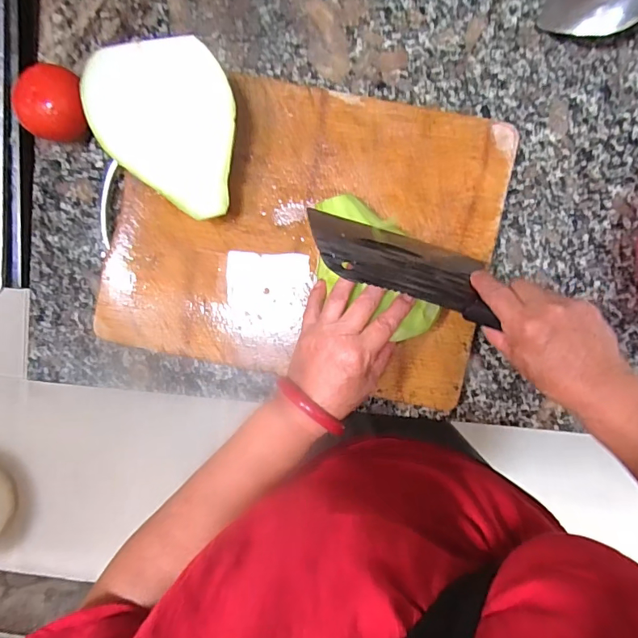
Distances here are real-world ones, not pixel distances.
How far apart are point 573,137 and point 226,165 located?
35.1 centimetres

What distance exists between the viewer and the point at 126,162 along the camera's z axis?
0.404 metres

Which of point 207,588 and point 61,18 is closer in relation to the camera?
point 207,588

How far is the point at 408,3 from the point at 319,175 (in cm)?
19.6

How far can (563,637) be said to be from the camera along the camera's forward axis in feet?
0.615

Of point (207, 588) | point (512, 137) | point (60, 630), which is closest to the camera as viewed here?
point (207, 588)

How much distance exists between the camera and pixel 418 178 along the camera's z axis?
452 mm

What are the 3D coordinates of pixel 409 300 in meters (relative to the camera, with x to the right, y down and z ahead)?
(0.079, -0.016, 0.393)

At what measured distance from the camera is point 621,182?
462 millimetres

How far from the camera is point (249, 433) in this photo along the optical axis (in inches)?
14.93

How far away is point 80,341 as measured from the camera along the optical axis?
0.505 m

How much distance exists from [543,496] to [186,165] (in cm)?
116.8

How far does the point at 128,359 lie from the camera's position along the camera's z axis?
505 millimetres

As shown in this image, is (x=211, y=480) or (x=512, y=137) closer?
(x=211, y=480)

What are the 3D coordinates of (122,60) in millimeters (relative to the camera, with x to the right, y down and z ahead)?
(-163, -214, 375)

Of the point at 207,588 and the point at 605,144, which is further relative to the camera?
the point at 605,144

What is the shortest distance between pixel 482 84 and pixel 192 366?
0.426 metres

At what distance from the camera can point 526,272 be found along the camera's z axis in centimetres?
47.5

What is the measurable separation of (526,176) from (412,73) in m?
0.158

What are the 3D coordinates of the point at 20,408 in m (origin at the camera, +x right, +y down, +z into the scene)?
(-0.848, 0.254, 1.283)

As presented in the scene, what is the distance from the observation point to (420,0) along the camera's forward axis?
1.497 feet

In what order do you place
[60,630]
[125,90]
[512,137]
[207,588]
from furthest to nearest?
[512,137] → [125,90] → [60,630] → [207,588]

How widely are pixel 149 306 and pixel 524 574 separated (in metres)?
0.402
